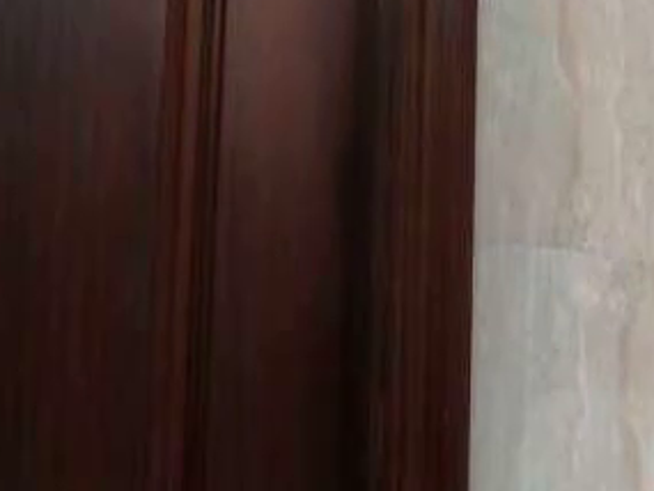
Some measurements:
- Which one is deeper in the image, the spot at <152, 35> or the spot at <379, 402>?
- The spot at <152, 35>.
- The spot at <528, 44> from the spot at <379, 402>, distance?
- Roughly 9.7 inches.
- How far are the spot at <455, 462> and the spot at <122, 441> from each other?
- Roughly 10.6 inches.
- How far is it from the spot at <545, 416> over to the spot at <551, 306>?
- Roughly 2.6 inches.
- Depth reading at the spot at <122, 441>?
- Roughly 24.4 inches.
- Quick sanity check: the spot at <551, 306> more than 47 inches out from the camera? True or false?
- False.
- Checking: how far is the spot at <455, 462> from my camera right now?
- Roughly 20.7 inches.
- Report the depth value at the spot at <528, 44>.
- Roughly 23.2 inches.
